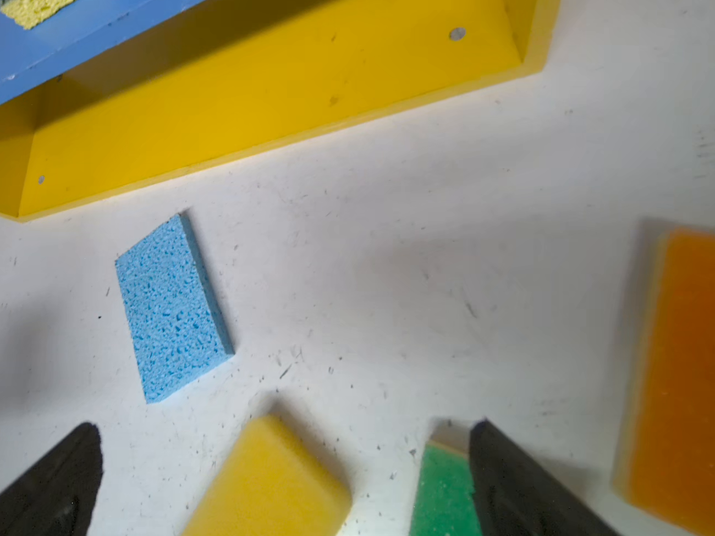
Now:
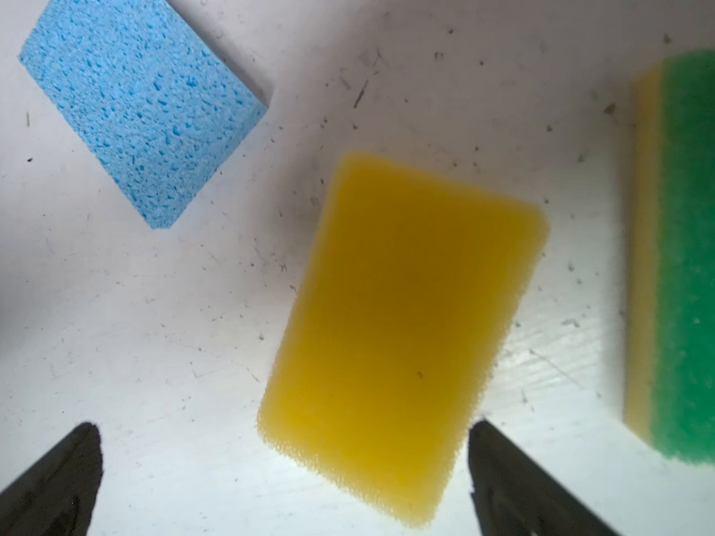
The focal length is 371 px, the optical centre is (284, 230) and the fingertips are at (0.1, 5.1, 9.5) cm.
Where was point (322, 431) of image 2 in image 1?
out of view
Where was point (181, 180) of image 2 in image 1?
[171, 381]
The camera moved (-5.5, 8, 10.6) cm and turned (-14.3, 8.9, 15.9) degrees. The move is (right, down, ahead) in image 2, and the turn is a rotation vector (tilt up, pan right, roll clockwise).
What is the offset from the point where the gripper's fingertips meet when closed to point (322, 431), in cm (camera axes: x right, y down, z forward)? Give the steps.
Match in image 1: out of view, so can't triangulate
Estimated depth ≈ 13.9 cm
Right of the camera ≈ 1.4 cm
Down from the camera ≈ 7.0 cm
From the fingertips = (right, down, depth) - fingertips = (1.4, 7.0, 13.9) - (0.1, 5.1, 9.5) = (1.3, 1.9, 4.4) cm
Between the fingers? no
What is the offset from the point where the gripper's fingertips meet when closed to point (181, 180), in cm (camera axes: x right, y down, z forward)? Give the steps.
Match in image 1: (171, 381)
Lens distortion: small, but non-square pixels can throw off triangulation
Estimated depth ≈ 16.7 cm
Right of the camera ≈ -4.7 cm
Down from the camera ≈ -2.1 cm
From the fingertips = (right, down, depth) - fingertips = (-4.7, -2.1, 16.7) - (0.1, 5.1, 9.5) = (-4.8, -7.2, 7.2) cm
Between the fingers? no
